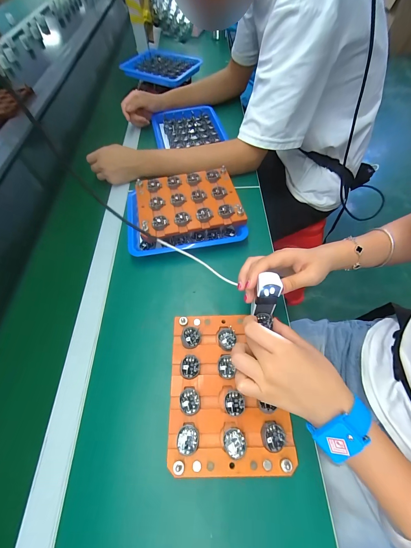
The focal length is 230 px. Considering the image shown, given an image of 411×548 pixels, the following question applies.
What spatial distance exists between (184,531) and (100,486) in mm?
112

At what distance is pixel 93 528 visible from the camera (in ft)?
0.875

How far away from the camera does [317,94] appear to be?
437 mm

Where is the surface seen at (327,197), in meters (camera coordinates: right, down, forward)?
(0.336, -0.210, 0.649)

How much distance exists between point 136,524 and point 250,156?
60.8cm

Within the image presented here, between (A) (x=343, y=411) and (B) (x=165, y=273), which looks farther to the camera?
(B) (x=165, y=273)

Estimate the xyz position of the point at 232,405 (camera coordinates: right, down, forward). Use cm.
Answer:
(3.3, 16.3, 29.0)

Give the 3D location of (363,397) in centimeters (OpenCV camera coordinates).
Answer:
(23.7, 18.5, 35.2)

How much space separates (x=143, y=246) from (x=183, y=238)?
0.248ft

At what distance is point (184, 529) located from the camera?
275mm

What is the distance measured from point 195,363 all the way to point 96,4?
245.2 cm

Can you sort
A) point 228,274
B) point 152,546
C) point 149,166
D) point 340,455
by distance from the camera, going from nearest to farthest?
point 340,455 → point 152,546 → point 228,274 → point 149,166

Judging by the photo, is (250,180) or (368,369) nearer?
(368,369)

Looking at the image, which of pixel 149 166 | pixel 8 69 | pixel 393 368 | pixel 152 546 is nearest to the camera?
pixel 152 546

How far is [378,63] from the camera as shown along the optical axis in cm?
46.8

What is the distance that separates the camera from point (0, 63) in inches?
35.35

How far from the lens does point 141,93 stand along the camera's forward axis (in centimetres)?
58.5

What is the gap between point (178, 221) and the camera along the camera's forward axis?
41.4 centimetres

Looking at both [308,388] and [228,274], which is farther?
[228,274]

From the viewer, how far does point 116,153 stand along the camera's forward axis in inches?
19.70

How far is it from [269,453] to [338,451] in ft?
0.312

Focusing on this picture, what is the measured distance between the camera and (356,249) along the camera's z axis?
0.330 meters

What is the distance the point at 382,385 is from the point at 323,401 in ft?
0.560
